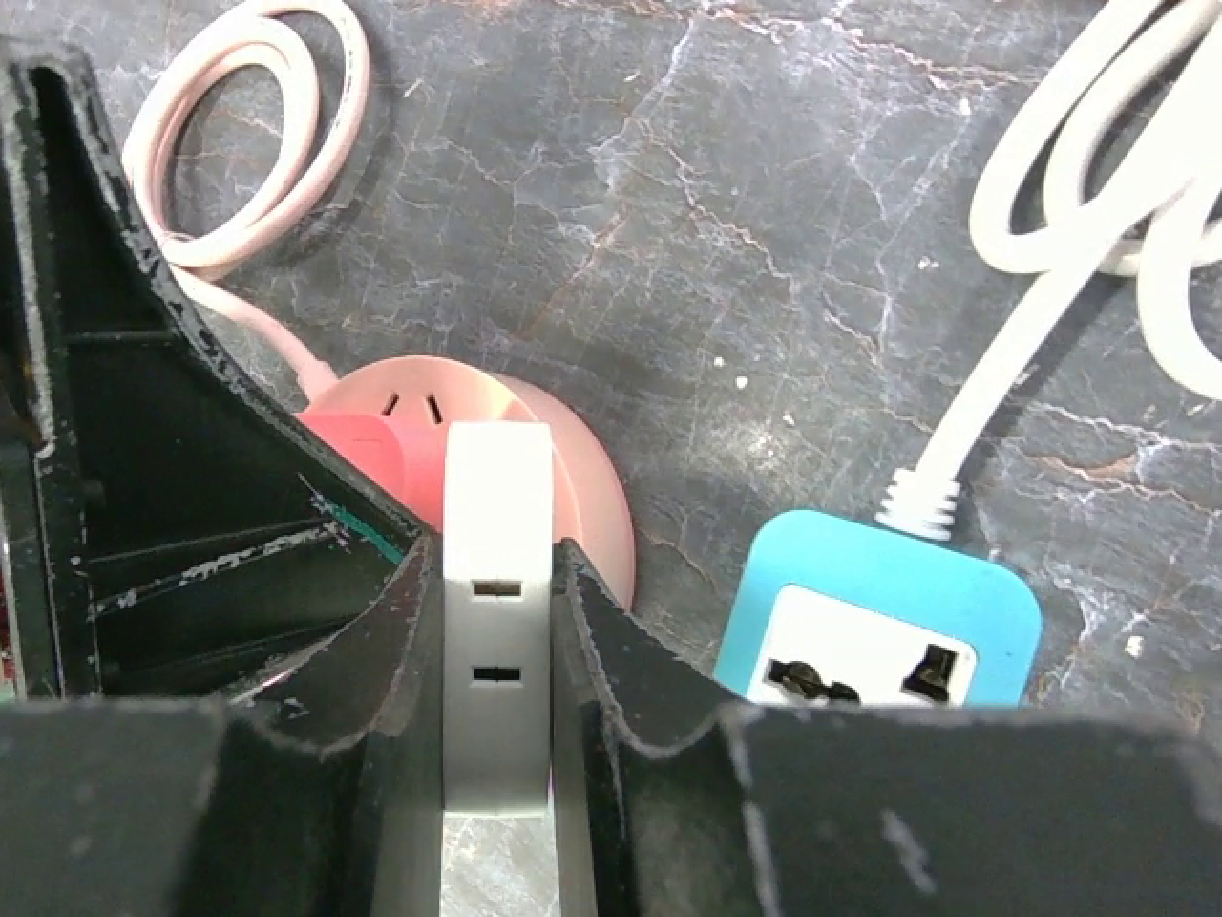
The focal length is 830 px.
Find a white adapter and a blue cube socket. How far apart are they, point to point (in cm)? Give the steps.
White adapter: at (499, 453), depth ~ 12.7 cm
Blue cube socket: at (915, 583), depth ~ 14.1 cm
Offset across the image ~ 7.5 cm
Depth offset = 14.1 - 12.7 = 1.4 cm
Distance = sqrt(offset across the image**2 + depth offset**2) = sqrt(7.5**2 + 1.4**2) = 7.6 cm
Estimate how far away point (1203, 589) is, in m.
0.146
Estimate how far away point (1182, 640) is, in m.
0.147
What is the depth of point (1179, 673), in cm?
14.7
